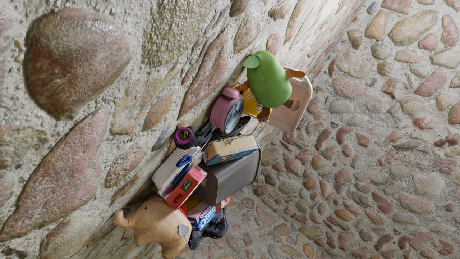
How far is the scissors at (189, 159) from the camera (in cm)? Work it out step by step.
Edges: (207, 139), (174, 187)
Physical size across the line of sight ≈ 16.0 cm
Apparent size = √((207 − 174)² + (187 − 139)²) = 58 px
Focal length ≈ 330 px
Distance = focal length × physical size ÷ apparent size = 330 × 16.0 ÷ 58 = 91.0 cm
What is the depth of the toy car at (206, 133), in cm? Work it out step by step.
Edges: (214, 126), (195, 145)
Physical size across the line of sight ≈ 8.7 cm
Apparent size = √((214 − 195)² + (145 − 126)²) = 27 px
Distance = focal length × physical size ÷ apparent size = 330 × 8.7 ÷ 27 = 106.3 cm
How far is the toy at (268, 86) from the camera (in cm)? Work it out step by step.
Edges: (264, 50), (264, 121)
Physical size across the line of sight ≈ 22.2 cm
Apparent size = 121 − 50 = 71 px
Distance = focal length × physical size ÷ apparent size = 330 × 22.2 ÷ 71 = 103.2 cm
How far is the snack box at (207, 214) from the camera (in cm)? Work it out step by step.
Edges: (185, 202), (228, 202)
Physical size across the line of sight ≈ 15.4 cm
Apparent size = 228 − 185 = 43 px
Distance = focal length × physical size ÷ apparent size = 330 × 15.4 ÷ 43 = 118.2 cm
